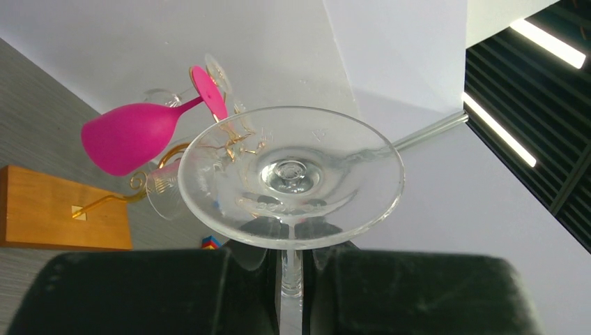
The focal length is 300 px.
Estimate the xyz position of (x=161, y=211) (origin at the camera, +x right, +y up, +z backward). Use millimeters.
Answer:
(-161, -52, -360)

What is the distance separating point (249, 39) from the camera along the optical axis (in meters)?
0.698

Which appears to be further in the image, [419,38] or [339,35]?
[419,38]

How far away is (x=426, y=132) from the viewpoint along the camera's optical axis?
1.097 metres

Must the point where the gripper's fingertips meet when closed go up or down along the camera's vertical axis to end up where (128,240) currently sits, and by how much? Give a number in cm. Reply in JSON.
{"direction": "down", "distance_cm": 12.2}

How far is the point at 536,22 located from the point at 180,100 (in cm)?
241.9

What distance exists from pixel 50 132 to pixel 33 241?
0.229 m

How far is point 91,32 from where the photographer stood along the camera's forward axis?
0.601 metres

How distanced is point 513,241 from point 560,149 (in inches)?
82.07

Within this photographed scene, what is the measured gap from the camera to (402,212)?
100.0 centimetres

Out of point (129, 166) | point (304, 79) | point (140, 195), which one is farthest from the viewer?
point (304, 79)

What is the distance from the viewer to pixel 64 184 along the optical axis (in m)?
0.506

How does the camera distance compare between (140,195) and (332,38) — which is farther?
(332,38)

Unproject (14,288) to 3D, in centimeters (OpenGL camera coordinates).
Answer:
(-36.9, -15.8, -39.3)

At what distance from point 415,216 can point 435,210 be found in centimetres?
6.4

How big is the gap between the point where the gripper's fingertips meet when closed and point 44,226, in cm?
47.9

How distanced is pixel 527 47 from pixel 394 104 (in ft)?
6.481

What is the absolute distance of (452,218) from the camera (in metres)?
0.928

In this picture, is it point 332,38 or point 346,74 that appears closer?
point 332,38

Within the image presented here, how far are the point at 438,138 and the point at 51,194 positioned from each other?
1.110 m

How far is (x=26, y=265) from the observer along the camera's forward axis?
417 millimetres

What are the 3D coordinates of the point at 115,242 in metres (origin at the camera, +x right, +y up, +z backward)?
(-0.332, -0.137, -0.551)

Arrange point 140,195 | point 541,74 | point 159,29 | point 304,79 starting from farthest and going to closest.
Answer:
point 541,74
point 304,79
point 159,29
point 140,195

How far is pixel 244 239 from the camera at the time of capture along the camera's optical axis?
0.092m

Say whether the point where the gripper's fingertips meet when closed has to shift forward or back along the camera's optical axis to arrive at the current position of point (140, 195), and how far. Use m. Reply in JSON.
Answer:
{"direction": "forward", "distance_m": 0.330}

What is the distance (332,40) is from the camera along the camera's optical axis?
756mm

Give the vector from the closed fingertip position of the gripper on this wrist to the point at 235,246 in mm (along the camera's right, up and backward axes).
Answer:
(-14, -4, 61)
